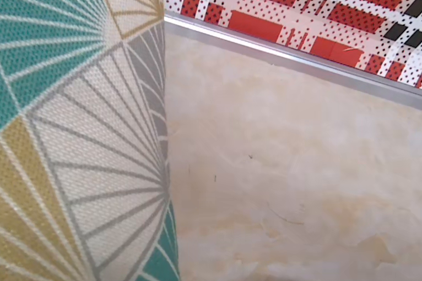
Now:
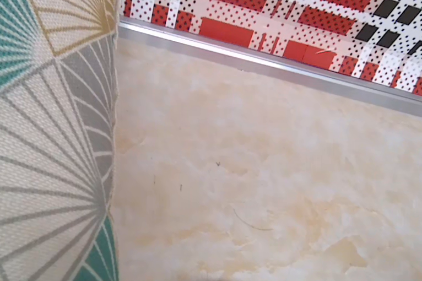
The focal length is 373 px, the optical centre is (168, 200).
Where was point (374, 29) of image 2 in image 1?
[403, 28]
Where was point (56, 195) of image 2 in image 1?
[130, 175]
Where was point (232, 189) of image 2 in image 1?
[265, 182]
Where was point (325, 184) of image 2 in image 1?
[355, 180]
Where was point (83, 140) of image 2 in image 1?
[149, 123]
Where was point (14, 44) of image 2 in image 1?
[87, 25]
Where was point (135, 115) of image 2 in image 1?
[169, 105]
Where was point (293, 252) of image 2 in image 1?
[325, 246]
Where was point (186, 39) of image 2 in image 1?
[215, 31]
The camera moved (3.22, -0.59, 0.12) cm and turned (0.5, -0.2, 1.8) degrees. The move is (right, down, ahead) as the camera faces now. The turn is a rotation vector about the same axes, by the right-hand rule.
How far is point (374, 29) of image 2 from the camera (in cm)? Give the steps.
Match in image 1: (403, 28)
Lens distortion: small, but non-square pixels can throw off triangulation
Depth by eye ≈ 46.7 cm
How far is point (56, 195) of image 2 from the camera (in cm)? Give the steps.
Match in image 1: (130, 175)
Lens distortion: small
Without the rotation = (130, 175) rotated by (-0.5, 0.2, -1.8) degrees = (131, 179)
Shift in x = 131 - 56 = 75 px
Pixels from centre = 131 - 168 = -37 px
Depth = (focal length * move right - pixels from centre * move ahead) / shift = (373 * 3.22 - (-37) * 0.12) / 75 = (1201.06 - (-4.44)) / 75 = 1205.5 / 75 = 16.1 cm
